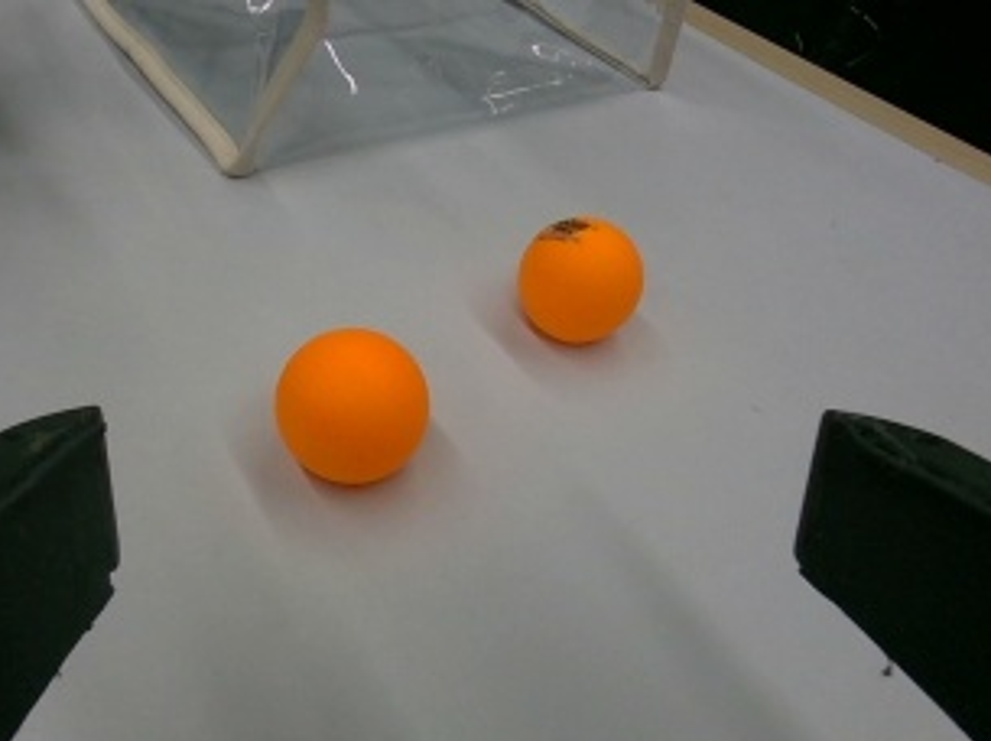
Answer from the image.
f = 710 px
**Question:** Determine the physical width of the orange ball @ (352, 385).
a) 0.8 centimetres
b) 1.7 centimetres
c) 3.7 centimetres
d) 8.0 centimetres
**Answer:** c

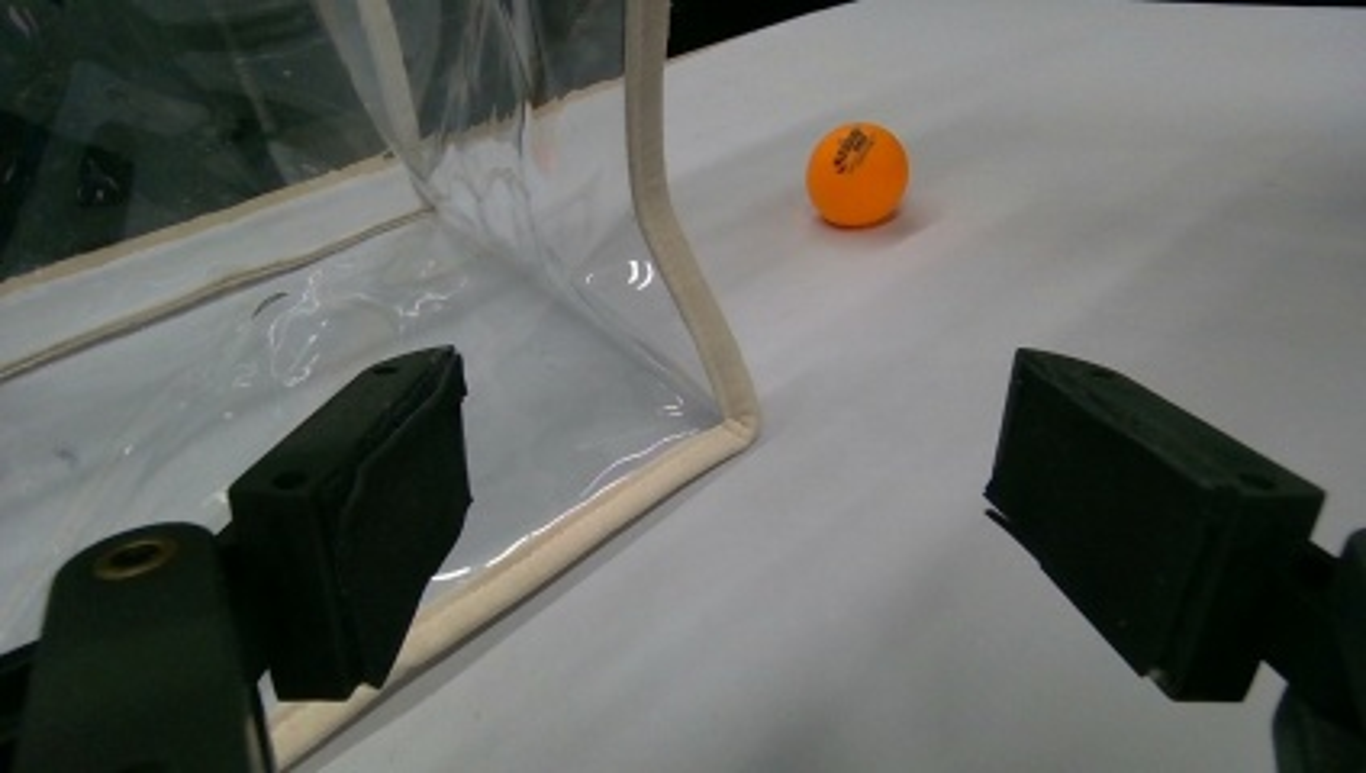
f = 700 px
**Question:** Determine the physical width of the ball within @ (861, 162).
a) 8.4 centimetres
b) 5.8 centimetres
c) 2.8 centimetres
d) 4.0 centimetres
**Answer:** d

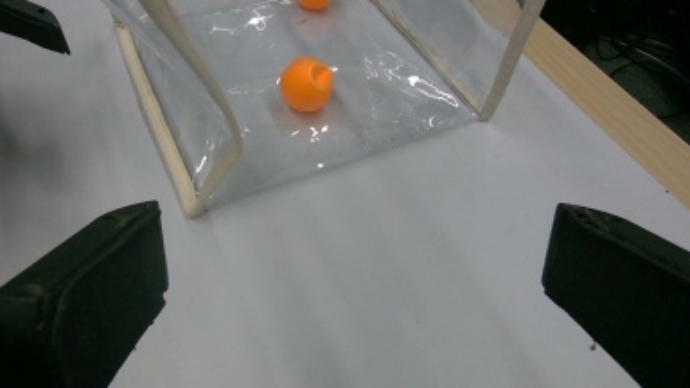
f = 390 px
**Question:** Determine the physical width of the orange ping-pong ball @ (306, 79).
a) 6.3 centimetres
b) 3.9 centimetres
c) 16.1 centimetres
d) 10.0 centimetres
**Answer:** b

